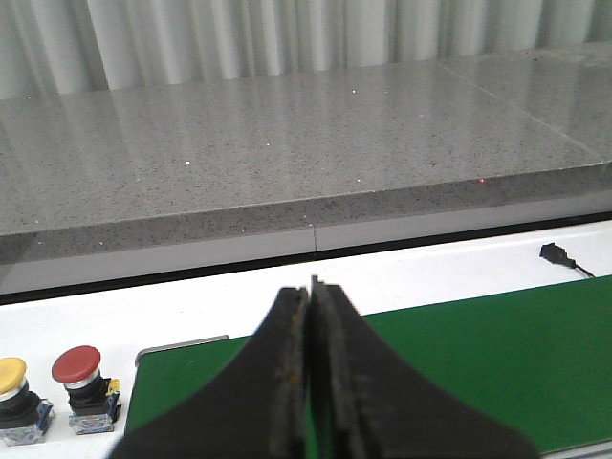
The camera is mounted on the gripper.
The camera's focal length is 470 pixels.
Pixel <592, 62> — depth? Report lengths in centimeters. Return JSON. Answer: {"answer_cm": 103.2}
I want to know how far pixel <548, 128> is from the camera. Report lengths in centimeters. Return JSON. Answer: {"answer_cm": 70.8}
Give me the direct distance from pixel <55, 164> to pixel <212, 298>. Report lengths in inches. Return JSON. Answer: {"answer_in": 13.9}
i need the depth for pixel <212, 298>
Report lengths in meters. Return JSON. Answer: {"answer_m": 0.567}
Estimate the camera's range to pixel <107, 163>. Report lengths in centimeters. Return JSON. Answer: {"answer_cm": 71.0}
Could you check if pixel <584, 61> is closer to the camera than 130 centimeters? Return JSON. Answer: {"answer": true}
